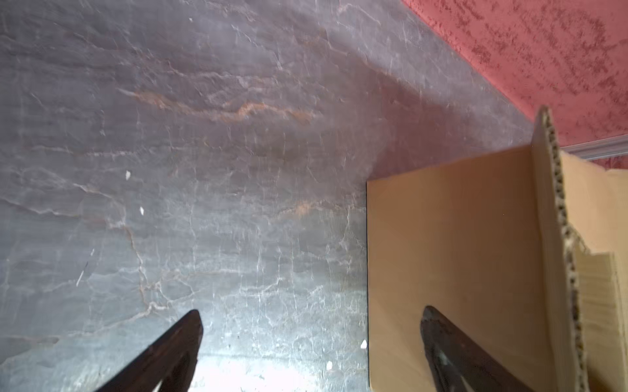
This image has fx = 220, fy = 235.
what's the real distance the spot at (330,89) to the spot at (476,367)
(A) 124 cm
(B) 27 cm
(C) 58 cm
(B)
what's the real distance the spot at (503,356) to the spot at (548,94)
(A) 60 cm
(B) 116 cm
(A)
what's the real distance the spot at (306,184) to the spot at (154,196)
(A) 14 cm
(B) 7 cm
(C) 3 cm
(A)
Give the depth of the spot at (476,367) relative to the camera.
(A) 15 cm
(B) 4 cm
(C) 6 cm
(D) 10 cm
(C)
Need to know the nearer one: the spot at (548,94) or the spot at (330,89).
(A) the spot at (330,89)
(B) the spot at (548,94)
(A)
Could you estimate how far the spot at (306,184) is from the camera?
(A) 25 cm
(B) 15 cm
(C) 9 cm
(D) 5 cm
(A)
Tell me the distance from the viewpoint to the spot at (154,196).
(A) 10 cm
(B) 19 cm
(B)
